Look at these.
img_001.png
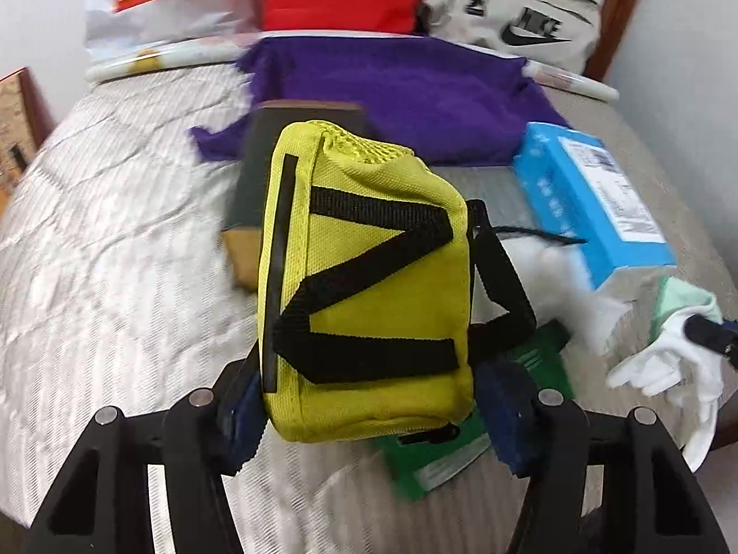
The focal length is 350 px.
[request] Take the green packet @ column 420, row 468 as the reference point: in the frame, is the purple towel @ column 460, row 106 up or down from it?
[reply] Up
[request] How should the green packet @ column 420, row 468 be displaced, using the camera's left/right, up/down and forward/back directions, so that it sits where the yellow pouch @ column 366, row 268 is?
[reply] Left 1.0 in / up 4.2 in / back 2.0 in
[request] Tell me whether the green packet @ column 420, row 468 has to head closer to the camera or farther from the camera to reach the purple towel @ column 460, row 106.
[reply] Farther
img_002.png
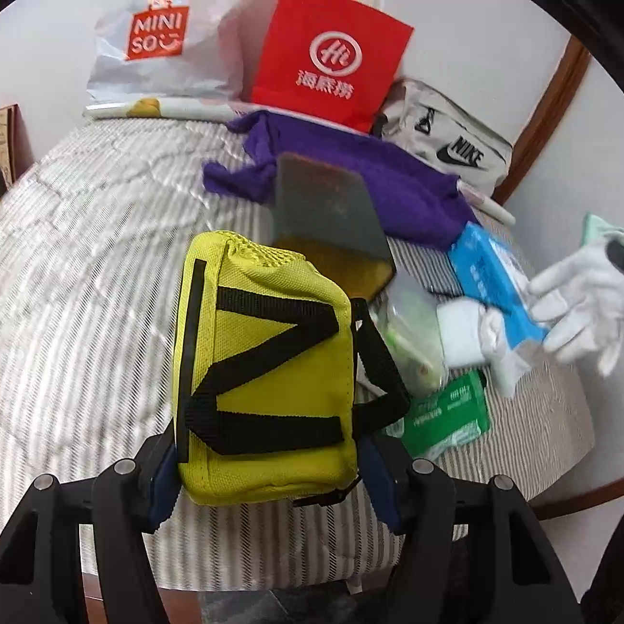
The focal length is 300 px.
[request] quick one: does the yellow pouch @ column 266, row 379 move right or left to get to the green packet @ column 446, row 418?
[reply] Right
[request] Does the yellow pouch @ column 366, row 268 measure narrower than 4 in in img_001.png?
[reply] Yes
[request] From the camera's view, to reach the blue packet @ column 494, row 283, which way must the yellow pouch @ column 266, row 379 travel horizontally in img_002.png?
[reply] Right
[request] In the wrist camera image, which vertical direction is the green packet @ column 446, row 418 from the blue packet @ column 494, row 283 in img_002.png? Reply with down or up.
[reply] Down
